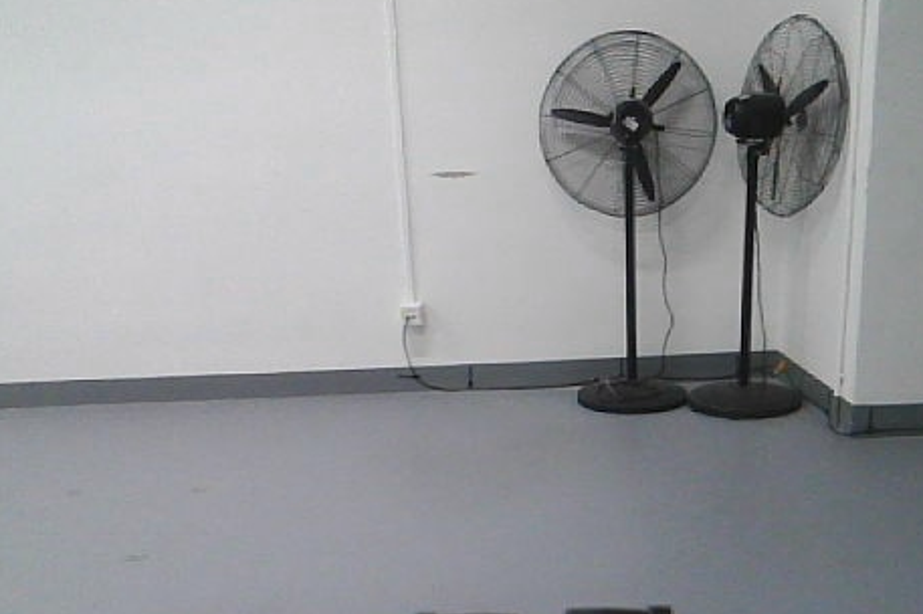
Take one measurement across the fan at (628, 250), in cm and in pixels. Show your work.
Actual span ≈ 134.8 cm
Edges: (628, 31), (628, 413)
Span in pixels = 413 - 31 = 382 px
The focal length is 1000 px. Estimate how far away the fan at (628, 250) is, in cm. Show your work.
Distance from the camera = focal length * actual span / span in pixels = 1000 * 134.8 / 382 = 352.9 cm
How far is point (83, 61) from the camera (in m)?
3.545
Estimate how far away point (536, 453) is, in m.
3.170
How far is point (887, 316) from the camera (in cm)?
310.3
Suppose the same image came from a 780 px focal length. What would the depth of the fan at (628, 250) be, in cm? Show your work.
Distance from the camera = focal length * actual span / span in pixels = 780 * 134.8 / 382 = 275.2 cm
